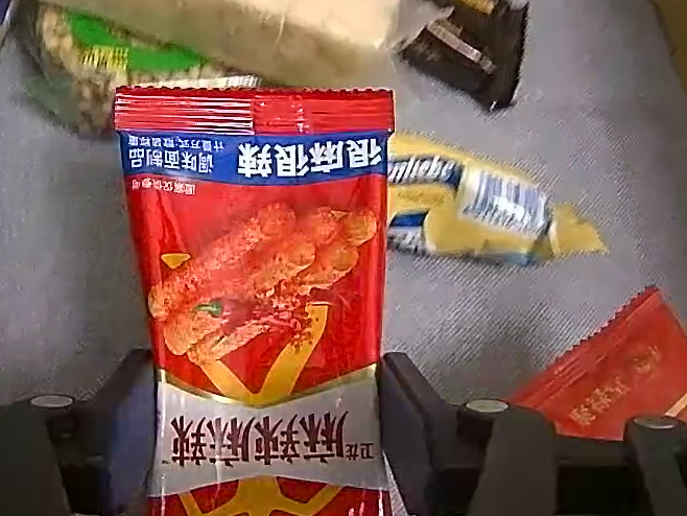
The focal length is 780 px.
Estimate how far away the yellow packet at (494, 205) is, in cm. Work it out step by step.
Physical size ≈ 2.9 cm
Edges: (488, 261), (499, 164)
Size in pixels = √((499 − 488)² + (261 − 164)²) = 98 px
Distance from the camera = focal length × physical size ÷ size in pixels = 780 × 2.9 ÷ 98 = 23.1 cm
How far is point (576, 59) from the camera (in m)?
0.288
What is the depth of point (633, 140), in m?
0.272
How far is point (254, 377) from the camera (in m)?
0.145
